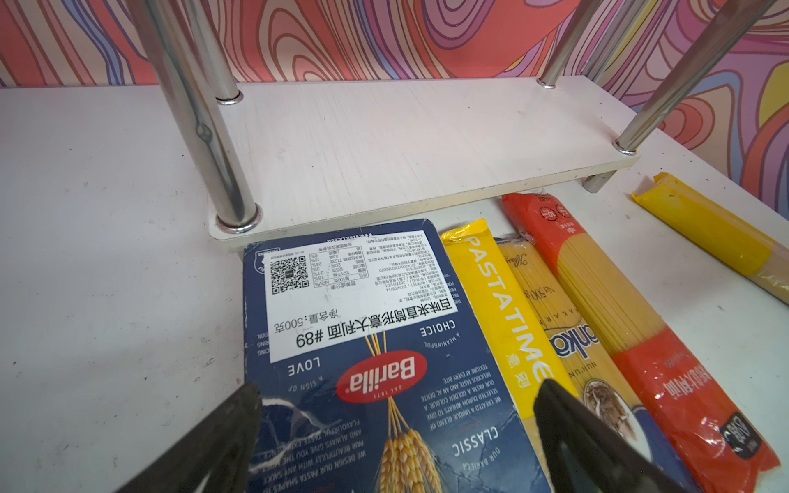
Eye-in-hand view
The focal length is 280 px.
How far does the wide Barilla box at pixel (390, 413) lie from the point of view of this shot?
=> 14.5 cm.
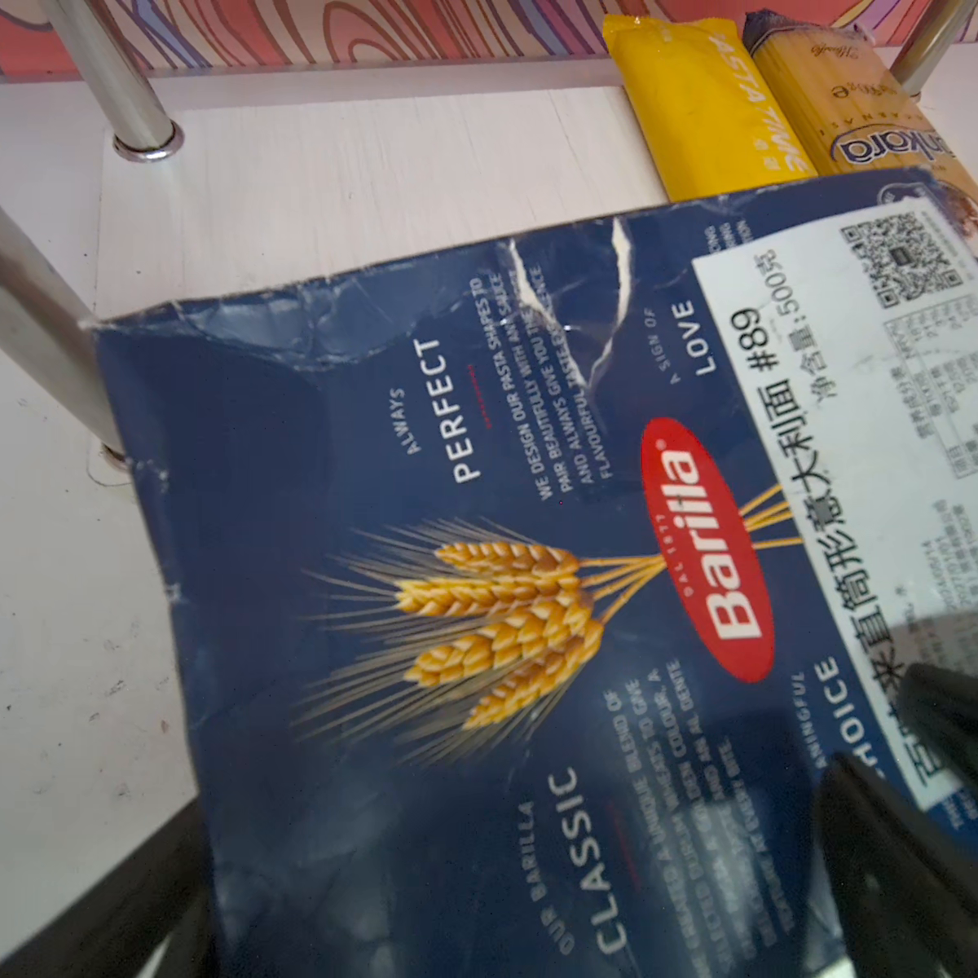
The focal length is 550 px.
How far does the yellow PASTATIME bag at pixel (724, 144) lie from the point of view of this shot?
=> 27.7 cm.
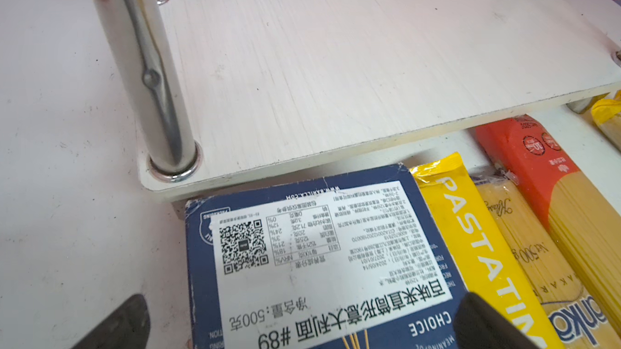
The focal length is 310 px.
How far does the wide Barilla box at pixel (330, 290) lie from the point of view of this shot?
=> 15.1 cm.
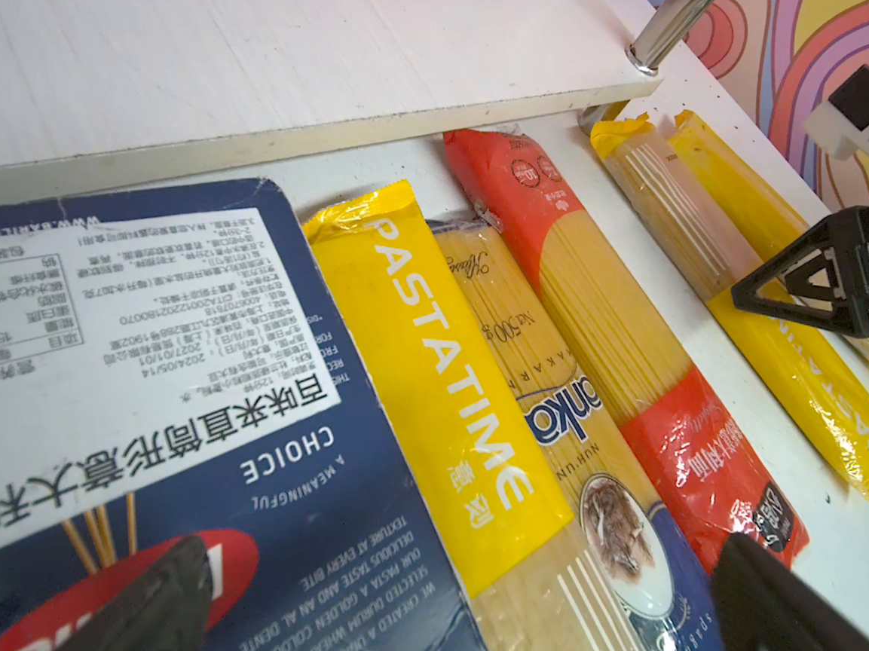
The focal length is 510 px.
How far does the wide Barilla box at pixel (40, 391) lie from the point of view of this shot?
=> 11.1 cm.
